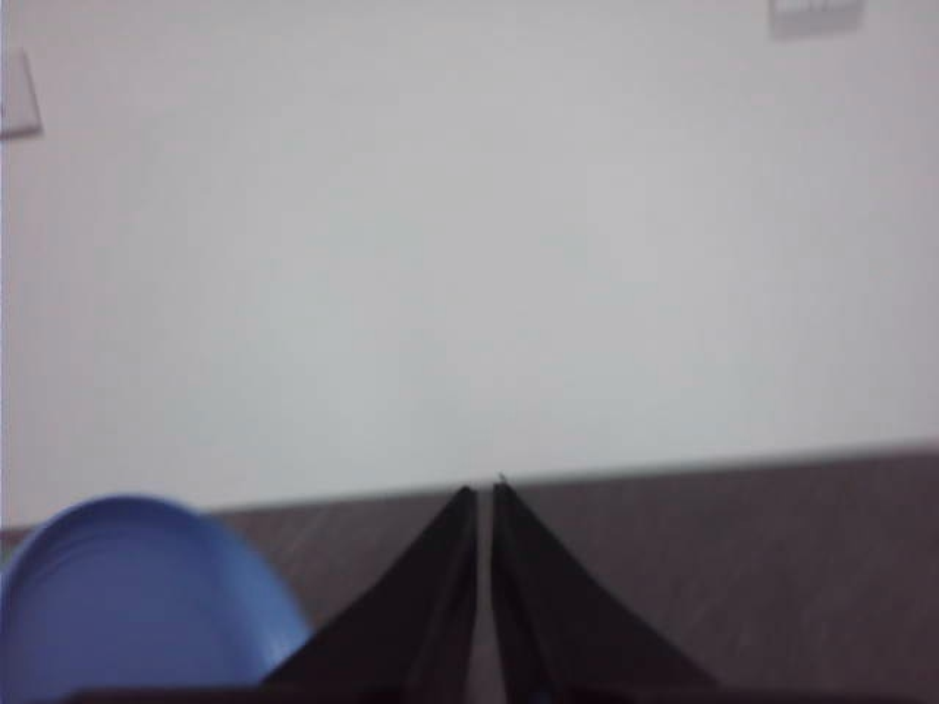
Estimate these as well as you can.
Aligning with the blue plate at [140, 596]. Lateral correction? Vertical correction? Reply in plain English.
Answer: Move 18.4 cm to the left and 18.0 cm down.
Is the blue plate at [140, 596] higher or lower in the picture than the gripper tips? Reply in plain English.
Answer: The blue plate at [140, 596] is lower in the picture.
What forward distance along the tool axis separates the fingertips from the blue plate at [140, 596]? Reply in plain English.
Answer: 18.1 cm in the pointing direction.
